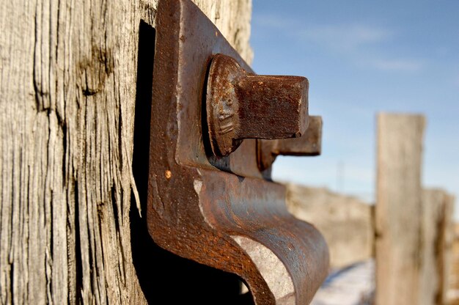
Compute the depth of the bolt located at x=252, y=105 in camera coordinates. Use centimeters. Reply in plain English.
It's about 32.6 centimetres away.
